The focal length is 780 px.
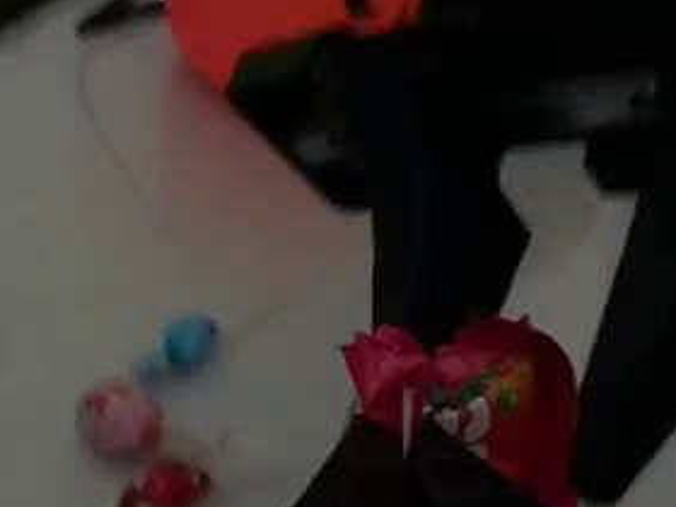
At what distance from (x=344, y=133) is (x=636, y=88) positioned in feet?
0.20

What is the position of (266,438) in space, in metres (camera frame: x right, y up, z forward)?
(-0.030, -0.078, 0.323)

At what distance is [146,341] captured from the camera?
349mm

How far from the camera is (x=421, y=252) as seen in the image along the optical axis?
0.15 metres

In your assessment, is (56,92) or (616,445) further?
(56,92)

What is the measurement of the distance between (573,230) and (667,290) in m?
0.36

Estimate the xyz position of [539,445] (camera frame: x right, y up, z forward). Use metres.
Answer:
(0.031, -0.030, 0.119)

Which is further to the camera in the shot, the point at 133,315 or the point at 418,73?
the point at 133,315

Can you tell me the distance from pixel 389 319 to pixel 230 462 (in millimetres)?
187

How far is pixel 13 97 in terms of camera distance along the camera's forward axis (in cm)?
46.3

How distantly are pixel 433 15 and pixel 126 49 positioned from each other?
39.0cm

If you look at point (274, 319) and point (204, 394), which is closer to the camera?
point (204, 394)

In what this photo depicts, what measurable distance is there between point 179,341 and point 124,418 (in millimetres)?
49

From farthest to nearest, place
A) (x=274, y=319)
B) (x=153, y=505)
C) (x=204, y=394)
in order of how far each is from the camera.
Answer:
(x=274, y=319) > (x=204, y=394) > (x=153, y=505)

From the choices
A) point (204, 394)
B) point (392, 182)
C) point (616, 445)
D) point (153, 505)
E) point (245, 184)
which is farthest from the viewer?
point (245, 184)

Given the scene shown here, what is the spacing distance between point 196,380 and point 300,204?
0.13 metres

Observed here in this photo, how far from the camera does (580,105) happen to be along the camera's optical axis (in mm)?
162

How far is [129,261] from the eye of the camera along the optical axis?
38.4 centimetres

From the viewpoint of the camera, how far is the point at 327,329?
14.72 inches

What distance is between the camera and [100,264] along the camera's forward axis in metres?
0.38

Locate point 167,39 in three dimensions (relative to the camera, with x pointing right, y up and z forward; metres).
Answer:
(-0.114, 0.142, 0.536)

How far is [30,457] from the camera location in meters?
0.30

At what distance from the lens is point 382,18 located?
483mm
